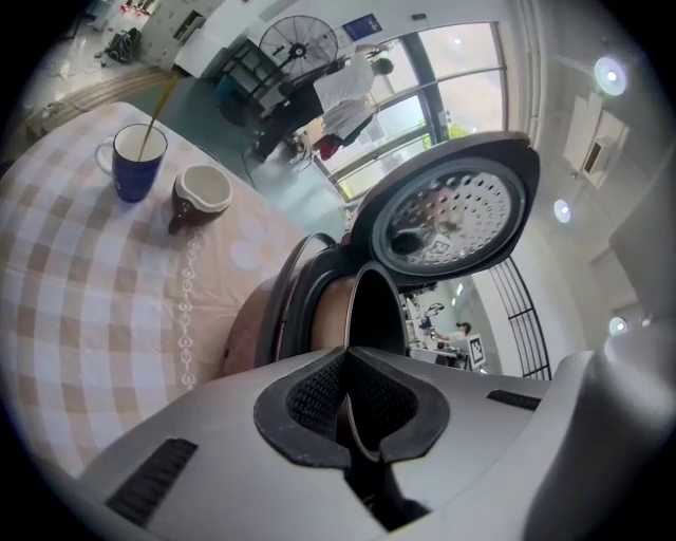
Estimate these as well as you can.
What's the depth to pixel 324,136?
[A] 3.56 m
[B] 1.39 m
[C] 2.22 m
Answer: [C]
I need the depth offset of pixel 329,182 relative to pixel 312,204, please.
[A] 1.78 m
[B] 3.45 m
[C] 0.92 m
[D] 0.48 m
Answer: [C]
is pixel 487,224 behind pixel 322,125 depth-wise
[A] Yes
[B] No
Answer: [B]
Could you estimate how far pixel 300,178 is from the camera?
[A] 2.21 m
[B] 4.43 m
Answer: [A]
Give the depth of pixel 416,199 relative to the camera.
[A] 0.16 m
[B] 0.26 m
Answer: [A]
